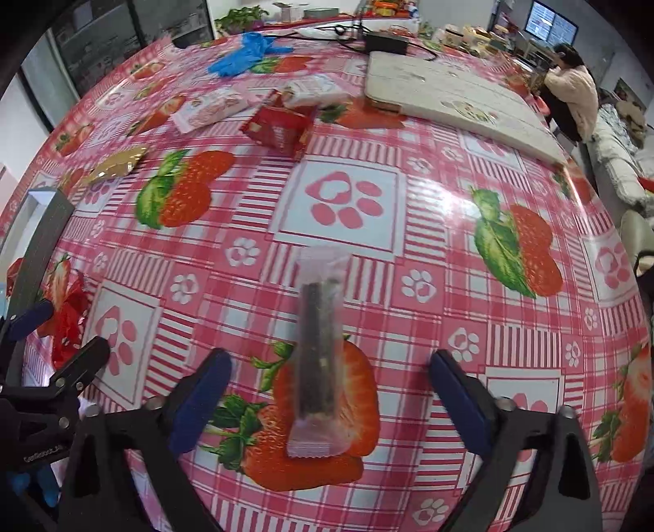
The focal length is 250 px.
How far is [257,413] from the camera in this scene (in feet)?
0.34

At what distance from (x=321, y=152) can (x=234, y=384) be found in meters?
0.16

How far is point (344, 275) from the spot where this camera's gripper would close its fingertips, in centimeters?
3.9

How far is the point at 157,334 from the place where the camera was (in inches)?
4.61

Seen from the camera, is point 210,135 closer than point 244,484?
No

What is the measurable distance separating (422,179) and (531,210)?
0.336 feet

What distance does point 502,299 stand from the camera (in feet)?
0.41

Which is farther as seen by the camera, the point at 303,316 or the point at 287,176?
the point at 287,176

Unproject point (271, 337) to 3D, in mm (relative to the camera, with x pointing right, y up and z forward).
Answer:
(-29, -28, 119)

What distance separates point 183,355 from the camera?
0.11 meters

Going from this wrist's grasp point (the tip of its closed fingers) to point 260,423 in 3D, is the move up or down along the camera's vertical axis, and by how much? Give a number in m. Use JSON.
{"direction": "down", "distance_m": 0.032}

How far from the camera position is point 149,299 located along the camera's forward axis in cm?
12.5

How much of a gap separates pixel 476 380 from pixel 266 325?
98 mm

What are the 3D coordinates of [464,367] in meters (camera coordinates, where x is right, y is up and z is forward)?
(0.070, -0.045, 0.112)

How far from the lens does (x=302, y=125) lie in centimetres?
14.6

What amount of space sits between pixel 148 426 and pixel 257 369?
0.214 feet

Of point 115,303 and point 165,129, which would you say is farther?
point 165,129

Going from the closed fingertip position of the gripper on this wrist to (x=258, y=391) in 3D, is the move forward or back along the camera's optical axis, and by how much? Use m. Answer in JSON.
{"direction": "back", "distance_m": 0.020}

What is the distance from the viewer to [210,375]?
8.6cm

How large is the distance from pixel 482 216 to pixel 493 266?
3.8 centimetres

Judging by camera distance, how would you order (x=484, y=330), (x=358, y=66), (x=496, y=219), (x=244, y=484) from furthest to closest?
(x=358, y=66) → (x=496, y=219) → (x=484, y=330) → (x=244, y=484)

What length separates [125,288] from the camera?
0.13m

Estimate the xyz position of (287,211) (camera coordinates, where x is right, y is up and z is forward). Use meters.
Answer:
(-0.025, 0.041, 0.145)

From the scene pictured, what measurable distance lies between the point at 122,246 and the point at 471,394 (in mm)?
224

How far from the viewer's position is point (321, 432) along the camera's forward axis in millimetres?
93

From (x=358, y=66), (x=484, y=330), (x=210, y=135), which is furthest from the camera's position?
(x=358, y=66)

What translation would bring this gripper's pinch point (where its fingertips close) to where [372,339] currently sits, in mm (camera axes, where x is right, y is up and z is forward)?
(20, 8, -11)
